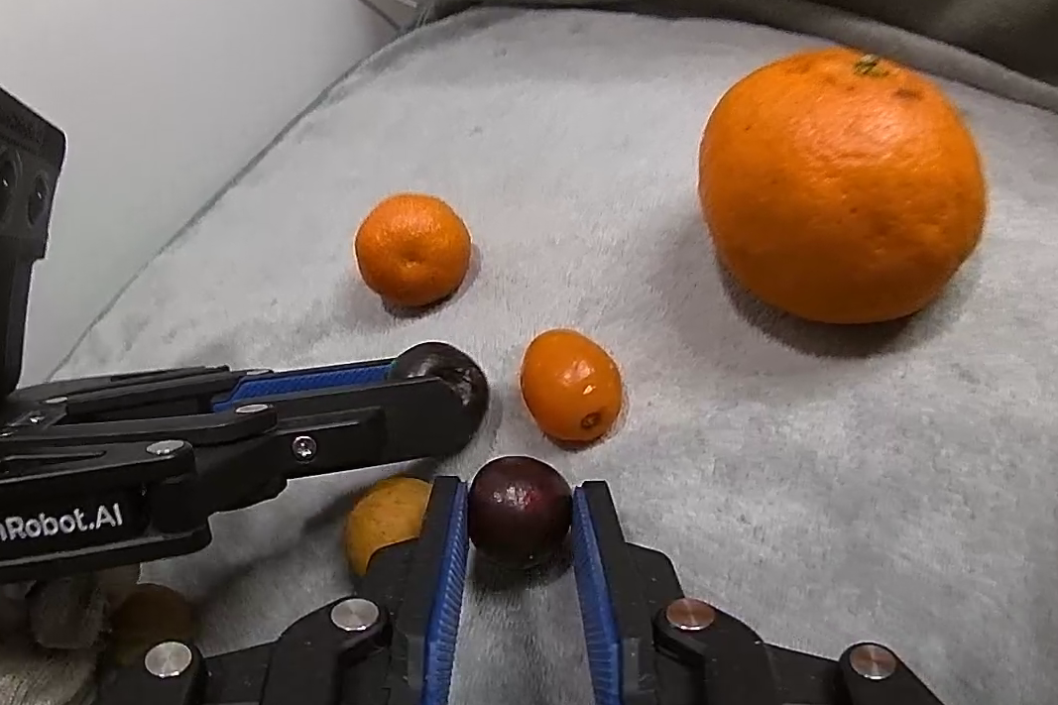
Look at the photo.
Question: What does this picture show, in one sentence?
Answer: Two black robot grippers with blue pads work among several orange, yellowish and dark round fruits on a soft grey fabric surface.

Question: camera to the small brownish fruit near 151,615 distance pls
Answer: about 5.5 inches

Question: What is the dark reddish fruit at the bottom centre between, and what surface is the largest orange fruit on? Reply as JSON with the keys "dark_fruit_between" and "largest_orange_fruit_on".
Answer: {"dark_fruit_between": "the jaws of the gripper", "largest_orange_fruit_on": "the grey fabric"}

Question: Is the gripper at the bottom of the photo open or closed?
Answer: Partly open, around a fruit

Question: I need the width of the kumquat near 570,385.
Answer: about 0.9 inches

